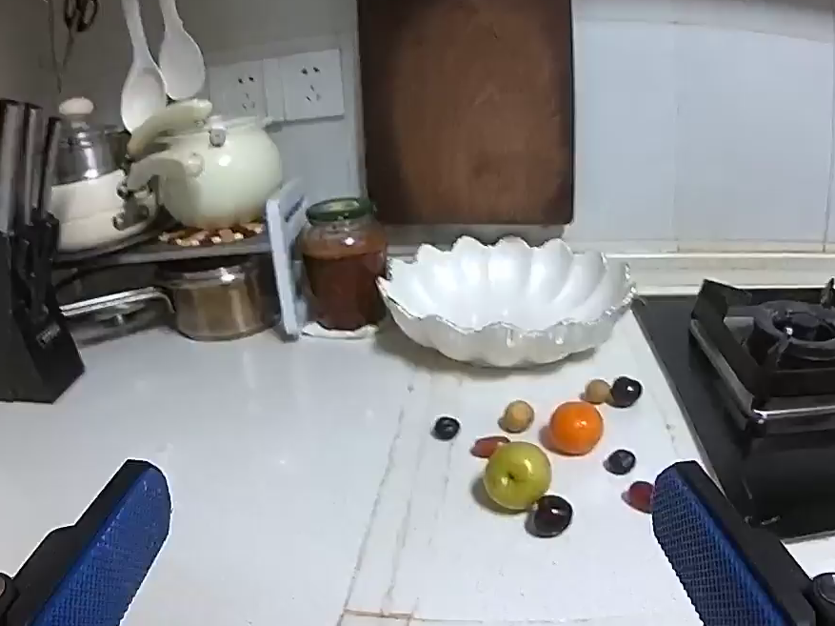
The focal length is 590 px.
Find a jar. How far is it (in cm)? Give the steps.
Position in the image: (346, 246)
Edges: (305, 270), (386, 257)
Size in the image = √((386 − 305)² + (270 − 257)²) = 82 px
Actual size ≈ 9.4 cm
Distance = focal length × actual size / size in the image = 590 × 9.4 / 82 = 67.6 cm
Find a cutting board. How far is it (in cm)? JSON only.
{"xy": [467, 70], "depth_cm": 68.2}
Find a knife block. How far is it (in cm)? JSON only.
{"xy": [12, 344], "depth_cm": 53.2}
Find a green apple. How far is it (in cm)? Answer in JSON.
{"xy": [514, 477], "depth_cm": 37.9}
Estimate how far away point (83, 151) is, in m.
0.635
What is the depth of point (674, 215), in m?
0.741
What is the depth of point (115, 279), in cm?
79.0
